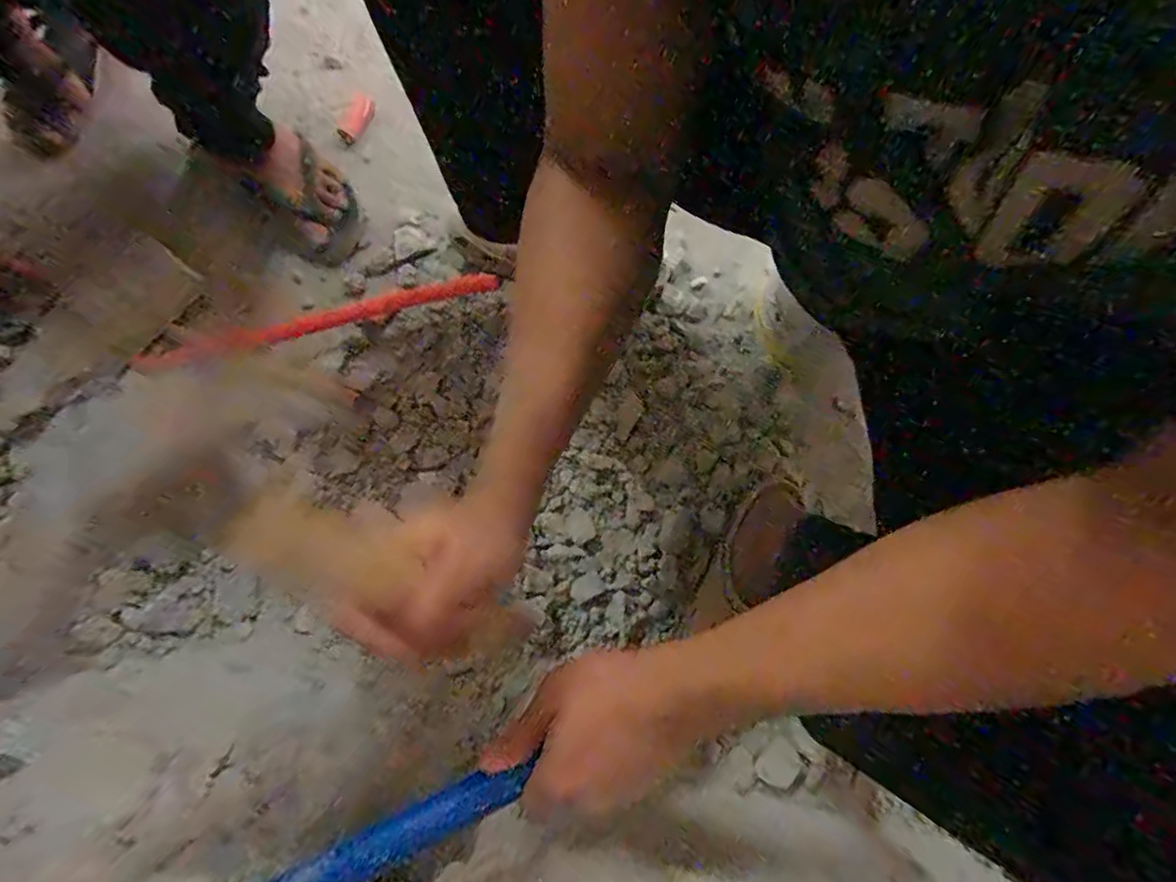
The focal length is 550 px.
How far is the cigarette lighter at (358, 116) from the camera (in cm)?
79.6
